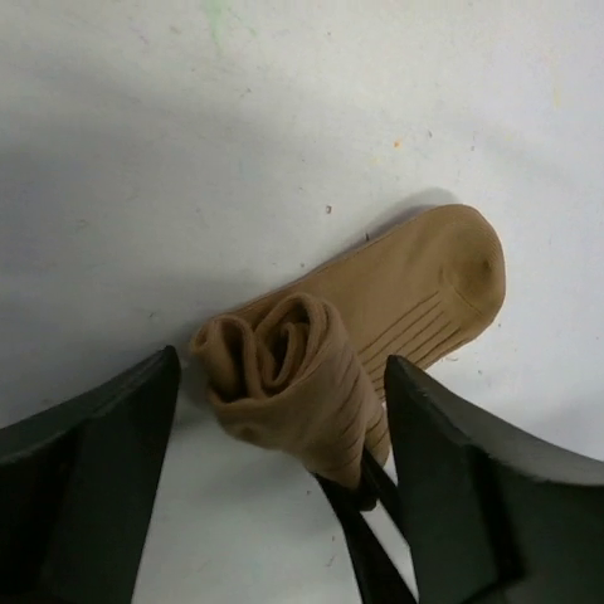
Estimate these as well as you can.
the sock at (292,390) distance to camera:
14.6 centimeters.
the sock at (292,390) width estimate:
5.0 centimeters.
